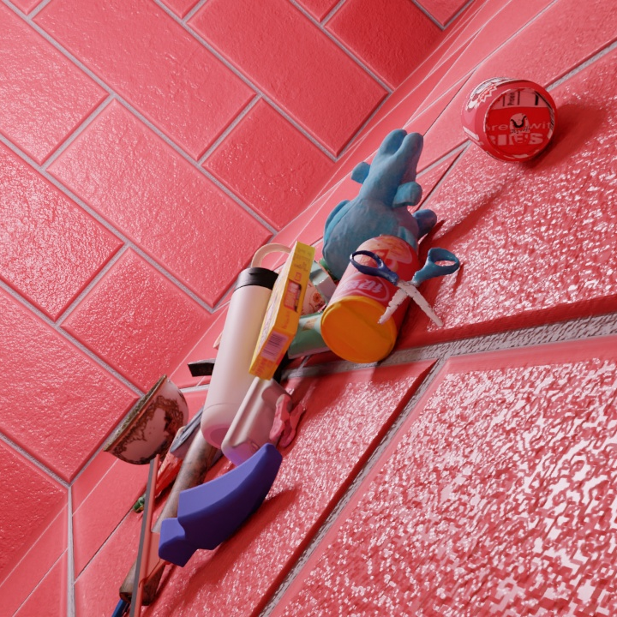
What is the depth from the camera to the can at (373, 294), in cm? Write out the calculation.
Edge pixels: (392, 236), (348, 361)
Physical size parallel to the image plane ≈ 12.1 cm
Size in pixels = sqrt((392 - 348)^2 + (361 - 236)^2) = 133 px
Focal length ≈ 790 px
Depth = focal length * physical size / size in pixels = 790 * 12.1 / 133 = 71.9 cm
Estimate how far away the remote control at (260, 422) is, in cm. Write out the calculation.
Edge pixels: (277, 382), (235, 466)
Physical size parallel to the image plane ≈ 9.2 cm
Size in pixels = sqrt((277 - 235)^2 + (466 - 382)^2) = 94 px
Depth = focal length * physical size / size in pixels = 790 * 9.2 / 94 = 77.3 cm
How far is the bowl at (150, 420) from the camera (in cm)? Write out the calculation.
Edge pixels: (180, 390), (122, 460)
Physical size parallel to the image plane ≈ 15.1 cm
Size in pixels = sqrt((180 - 122)^2 + (460 - 390)^2) = 91 px
Depth = focal length * physical size / size in pixels = 790 * 15.1 / 91 = 131.1 cm
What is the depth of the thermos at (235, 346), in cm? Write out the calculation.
Edge pixels: (259, 267), (215, 446)
Physical size parallel to the image plane ≈ 21.3 cm
Size in pixels = sqrt((259 - 215)^2 + (446 - 267)^2) = 184 px
Depth = focal length * physical size / size in pixels = 790 * 21.3 / 184 = 91.5 cm
